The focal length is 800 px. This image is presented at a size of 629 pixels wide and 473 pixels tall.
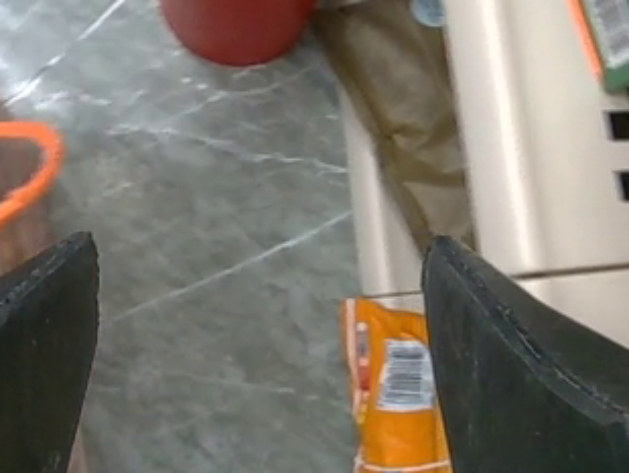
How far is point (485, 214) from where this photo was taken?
0.311m

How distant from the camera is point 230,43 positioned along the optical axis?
1.582ft

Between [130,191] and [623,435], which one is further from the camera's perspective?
[130,191]

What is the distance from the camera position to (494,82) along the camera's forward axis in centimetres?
30.8

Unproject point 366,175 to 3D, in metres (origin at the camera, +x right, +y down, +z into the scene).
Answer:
(0.033, -0.039, 0.510)

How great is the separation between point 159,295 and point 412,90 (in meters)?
0.200

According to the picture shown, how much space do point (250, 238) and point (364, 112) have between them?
10.8 cm

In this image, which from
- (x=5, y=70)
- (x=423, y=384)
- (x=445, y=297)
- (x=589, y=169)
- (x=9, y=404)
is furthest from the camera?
(x=5, y=70)

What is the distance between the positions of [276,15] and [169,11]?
84 millimetres

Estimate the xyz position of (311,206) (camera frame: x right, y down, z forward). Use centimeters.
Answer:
(-0.2, -2.1, 52.3)

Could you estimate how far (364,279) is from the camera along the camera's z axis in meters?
0.512

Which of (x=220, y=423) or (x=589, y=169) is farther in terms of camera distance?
(x=220, y=423)

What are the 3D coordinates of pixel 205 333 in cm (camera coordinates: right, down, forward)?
(-6.8, 5.9, 50.2)

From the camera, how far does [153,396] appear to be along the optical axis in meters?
0.493

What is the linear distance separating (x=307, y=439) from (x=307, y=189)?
0.156 m

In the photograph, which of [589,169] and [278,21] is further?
[278,21]

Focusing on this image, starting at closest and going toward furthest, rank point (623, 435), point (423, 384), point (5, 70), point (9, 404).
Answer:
point (623, 435), point (9, 404), point (423, 384), point (5, 70)

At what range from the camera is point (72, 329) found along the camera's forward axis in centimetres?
13.0

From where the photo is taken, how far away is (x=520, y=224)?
302 mm

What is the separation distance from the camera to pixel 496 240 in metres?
0.307

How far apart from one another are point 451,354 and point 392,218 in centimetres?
38.0

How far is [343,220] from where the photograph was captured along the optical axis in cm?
52.5

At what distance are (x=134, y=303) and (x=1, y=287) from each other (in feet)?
1.283
